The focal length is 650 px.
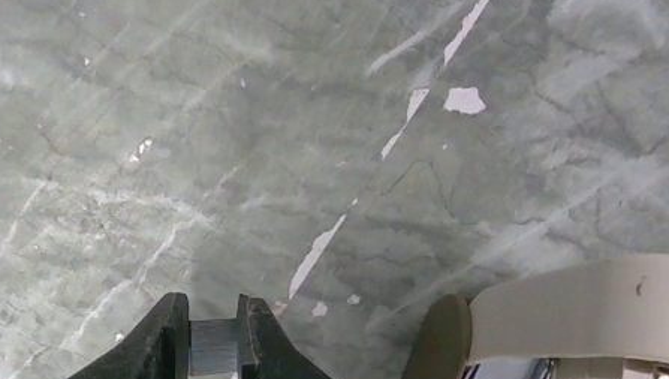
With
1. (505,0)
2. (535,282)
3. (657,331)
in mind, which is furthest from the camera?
(505,0)

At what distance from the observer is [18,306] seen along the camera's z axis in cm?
15.5

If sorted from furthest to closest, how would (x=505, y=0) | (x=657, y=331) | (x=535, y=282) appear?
1. (x=505, y=0)
2. (x=535, y=282)
3. (x=657, y=331)

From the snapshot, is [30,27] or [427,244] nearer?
[30,27]

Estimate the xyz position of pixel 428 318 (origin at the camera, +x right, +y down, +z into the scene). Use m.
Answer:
(0.023, 0.032, 0.165)

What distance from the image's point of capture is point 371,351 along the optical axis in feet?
0.55

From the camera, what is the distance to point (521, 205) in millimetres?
161

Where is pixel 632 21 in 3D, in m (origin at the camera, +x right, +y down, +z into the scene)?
(0.063, -0.036, 0.152)

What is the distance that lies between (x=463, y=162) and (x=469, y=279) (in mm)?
30

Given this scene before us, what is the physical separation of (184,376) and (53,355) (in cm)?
4.6

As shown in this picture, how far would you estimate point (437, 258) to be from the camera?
0.533 feet

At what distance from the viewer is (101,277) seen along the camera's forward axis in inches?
6.12

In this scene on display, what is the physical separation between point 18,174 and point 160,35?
0.05 metres

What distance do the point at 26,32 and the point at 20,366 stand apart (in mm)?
86

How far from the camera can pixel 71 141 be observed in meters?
0.15

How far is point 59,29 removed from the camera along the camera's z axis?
0.456 ft

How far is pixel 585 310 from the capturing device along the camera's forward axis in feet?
0.34

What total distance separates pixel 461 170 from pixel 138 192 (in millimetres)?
76

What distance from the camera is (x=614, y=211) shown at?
0.537ft

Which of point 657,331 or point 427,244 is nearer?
point 657,331

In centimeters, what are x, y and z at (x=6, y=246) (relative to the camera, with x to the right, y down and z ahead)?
(-8.1, 1.4, 15.1)

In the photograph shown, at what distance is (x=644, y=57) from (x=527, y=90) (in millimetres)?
25
